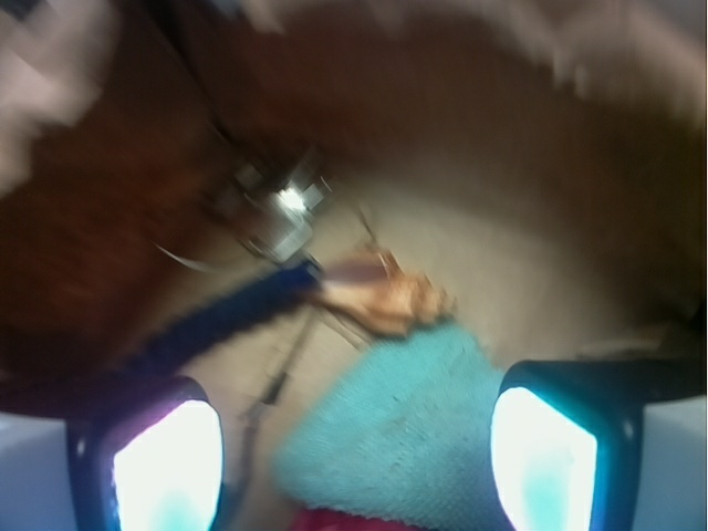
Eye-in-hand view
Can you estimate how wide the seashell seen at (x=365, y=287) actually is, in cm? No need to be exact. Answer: approximately 3 cm
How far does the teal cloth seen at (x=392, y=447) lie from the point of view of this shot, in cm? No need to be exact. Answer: approximately 12 cm
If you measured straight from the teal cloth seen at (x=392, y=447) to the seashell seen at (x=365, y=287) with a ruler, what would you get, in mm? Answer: approximately 61 mm
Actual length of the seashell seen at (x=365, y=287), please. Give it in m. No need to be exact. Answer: approximately 0.05 m
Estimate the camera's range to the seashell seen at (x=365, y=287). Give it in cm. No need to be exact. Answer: approximately 15 cm
